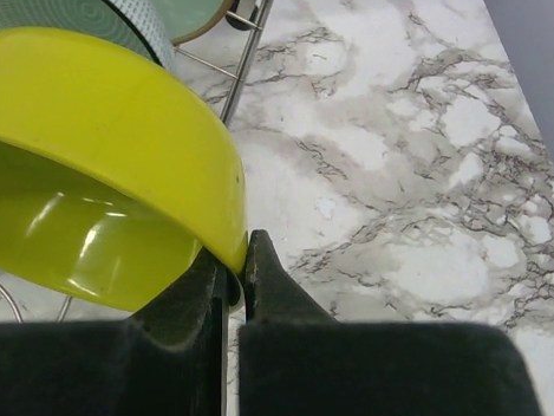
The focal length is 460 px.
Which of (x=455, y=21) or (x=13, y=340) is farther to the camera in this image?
(x=455, y=21)

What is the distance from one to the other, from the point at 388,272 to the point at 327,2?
0.207 meters

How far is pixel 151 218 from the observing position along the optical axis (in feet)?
0.559

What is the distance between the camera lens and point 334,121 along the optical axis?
12.65 inches

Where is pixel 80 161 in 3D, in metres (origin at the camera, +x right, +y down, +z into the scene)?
(-0.036, -0.009, 0.083)

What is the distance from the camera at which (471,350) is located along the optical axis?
0.034 metres

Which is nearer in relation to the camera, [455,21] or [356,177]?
[356,177]

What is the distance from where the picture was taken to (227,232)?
0.110m

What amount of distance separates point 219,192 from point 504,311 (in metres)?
0.286

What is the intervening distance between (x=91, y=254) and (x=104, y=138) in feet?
0.312

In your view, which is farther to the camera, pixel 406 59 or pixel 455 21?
pixel 455 21

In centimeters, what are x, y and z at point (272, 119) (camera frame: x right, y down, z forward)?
(-0.3, -5.9, 30.5)

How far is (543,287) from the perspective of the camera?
0.345 meters

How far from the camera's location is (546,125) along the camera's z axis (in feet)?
1.310

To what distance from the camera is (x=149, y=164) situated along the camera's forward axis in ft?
0.306

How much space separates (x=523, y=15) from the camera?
40.1 cm

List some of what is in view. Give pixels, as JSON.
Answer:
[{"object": "lime bowl", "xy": [58, 168]}]

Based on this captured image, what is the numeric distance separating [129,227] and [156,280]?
0.022 m
